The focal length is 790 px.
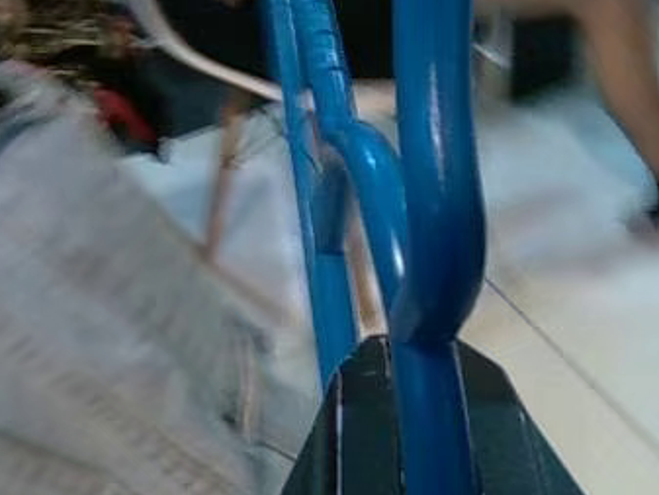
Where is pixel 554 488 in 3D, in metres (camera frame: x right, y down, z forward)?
(0.021, 0.023, 0.075)

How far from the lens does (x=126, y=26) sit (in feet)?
3.627

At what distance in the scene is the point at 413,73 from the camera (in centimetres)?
6.5

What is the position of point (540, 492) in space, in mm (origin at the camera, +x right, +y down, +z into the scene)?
(20, 23, 73)

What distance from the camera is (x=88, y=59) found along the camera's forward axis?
3.426 feet

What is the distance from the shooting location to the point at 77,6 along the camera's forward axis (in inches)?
42.04

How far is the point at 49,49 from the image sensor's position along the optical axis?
3.401ft

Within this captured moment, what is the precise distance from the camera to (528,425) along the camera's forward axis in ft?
0.269

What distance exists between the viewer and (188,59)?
1.054 m

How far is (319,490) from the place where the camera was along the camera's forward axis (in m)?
0.072

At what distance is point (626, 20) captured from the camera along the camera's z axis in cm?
106.0
